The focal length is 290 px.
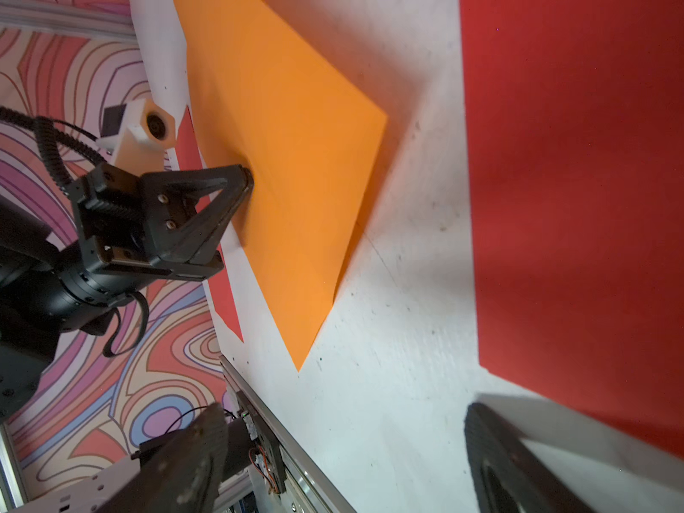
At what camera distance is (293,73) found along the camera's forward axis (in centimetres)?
12.0

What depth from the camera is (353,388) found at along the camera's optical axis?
163mm

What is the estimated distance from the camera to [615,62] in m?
0.050

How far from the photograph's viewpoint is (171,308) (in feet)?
2.205

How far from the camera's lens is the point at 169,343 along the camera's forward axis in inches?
26.24

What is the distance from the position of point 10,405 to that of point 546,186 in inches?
14.10

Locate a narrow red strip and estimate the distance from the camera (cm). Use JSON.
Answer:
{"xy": [620, 199], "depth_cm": 5.3}

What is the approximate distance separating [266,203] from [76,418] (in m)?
0.681

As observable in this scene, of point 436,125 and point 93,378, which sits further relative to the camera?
point 93,378

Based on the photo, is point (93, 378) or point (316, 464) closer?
point (316, 464)

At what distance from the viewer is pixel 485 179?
0.242 ft

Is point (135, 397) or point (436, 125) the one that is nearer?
point (436, 125)

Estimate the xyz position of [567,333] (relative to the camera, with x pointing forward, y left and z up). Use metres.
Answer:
(0.067, -0.054, -0.017)

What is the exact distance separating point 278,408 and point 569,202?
0.332 m

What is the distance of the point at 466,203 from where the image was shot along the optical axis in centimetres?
8.0

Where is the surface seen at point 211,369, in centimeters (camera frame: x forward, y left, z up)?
(70.5, 31.5, -25.5)

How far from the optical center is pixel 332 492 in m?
0.236

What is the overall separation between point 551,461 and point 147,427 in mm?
790
